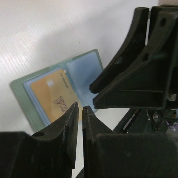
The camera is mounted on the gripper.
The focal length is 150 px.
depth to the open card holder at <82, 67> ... 0.243 metres
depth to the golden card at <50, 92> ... 0.207 metres
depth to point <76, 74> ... 0.235 metres
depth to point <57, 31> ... 0.231 metres
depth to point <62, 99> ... 0.219 metres
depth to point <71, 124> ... 0.103 metres
